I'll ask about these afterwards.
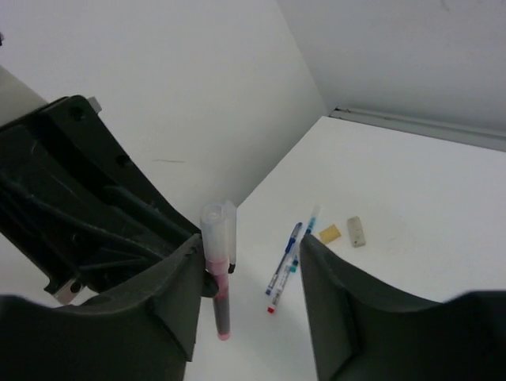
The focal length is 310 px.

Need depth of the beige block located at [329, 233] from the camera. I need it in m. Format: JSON {"estimate_m": 0.542}
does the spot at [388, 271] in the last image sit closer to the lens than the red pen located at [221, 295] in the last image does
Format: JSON {"estimate": false}
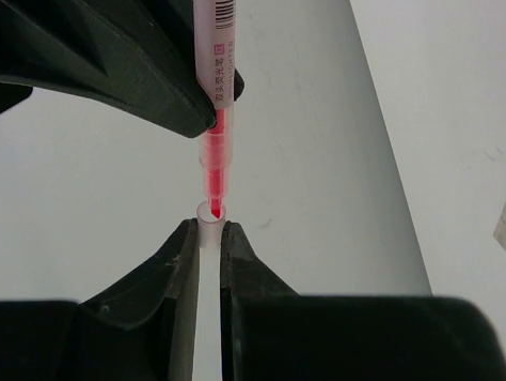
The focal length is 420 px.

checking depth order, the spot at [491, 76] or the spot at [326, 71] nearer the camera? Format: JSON {"estimate": "spot at [491, 76]"}
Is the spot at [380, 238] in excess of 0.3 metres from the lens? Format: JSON {"estimate": true}
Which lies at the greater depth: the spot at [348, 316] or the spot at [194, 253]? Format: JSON {"estimate": "spot at [194, 253]"}
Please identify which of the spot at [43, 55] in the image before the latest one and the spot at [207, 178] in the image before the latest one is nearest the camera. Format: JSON {"estimate": "spot at [43, 55] in the image before the latest one"}
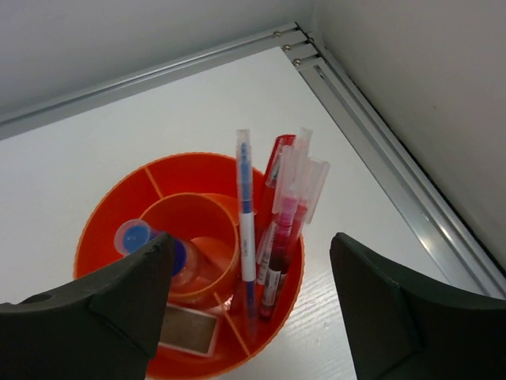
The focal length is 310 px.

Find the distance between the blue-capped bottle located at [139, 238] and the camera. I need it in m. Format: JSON {"estimate_m": 0.159}
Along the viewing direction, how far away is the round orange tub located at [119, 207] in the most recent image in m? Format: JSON {"estimate_m": 0.223}
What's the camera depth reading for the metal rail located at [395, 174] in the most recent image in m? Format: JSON {"estimate_m": 0.358}
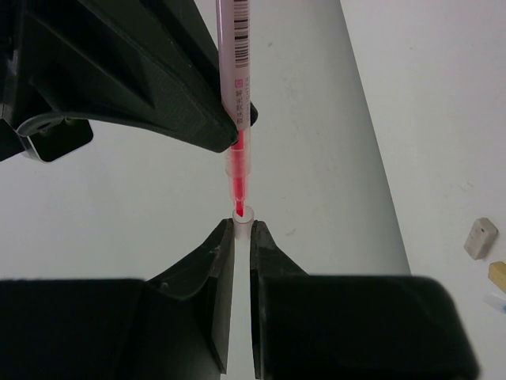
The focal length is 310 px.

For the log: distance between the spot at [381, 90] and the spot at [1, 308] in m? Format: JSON {"estimate_m": 0.534}
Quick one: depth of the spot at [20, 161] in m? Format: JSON {"estimate_m": 0.665}
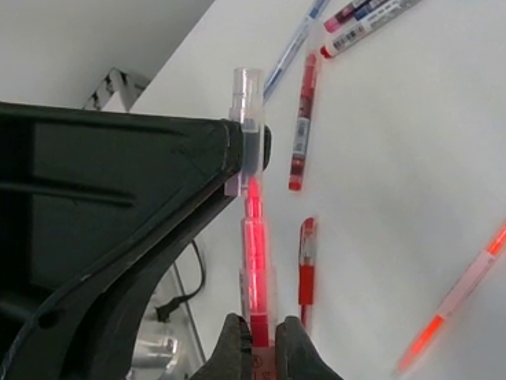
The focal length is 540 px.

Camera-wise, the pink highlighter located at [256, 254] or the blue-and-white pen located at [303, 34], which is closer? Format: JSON {"estimate": "pink highlighter"}
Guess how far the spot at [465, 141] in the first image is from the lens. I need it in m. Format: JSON {"estimate_m": 0.543}
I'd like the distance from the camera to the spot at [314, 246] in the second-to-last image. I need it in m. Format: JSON {"estimate_m": 0.664}
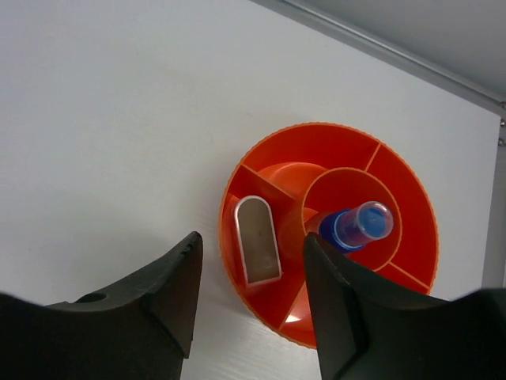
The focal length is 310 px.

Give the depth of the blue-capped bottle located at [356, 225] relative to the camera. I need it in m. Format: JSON {"estimate_m": 0.137}
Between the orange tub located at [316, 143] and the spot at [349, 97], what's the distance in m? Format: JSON {"estimate_m": 0.138}
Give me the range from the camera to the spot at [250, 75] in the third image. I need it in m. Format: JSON {"estimate_m": 0.387}
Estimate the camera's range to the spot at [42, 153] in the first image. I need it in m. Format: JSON {"estimate_m": 0.144}
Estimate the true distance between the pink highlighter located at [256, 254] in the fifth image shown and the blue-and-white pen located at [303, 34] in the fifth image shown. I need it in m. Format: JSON {"estimate_m": 0.355}
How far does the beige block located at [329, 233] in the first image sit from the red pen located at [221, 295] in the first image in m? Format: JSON {"estimate_m": 0.409}
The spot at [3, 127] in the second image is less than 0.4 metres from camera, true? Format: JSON {"estimate": false}
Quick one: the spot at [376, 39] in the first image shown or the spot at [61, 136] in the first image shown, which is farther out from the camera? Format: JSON {"estimate": "spot at [376, 39] in the first image shown"}
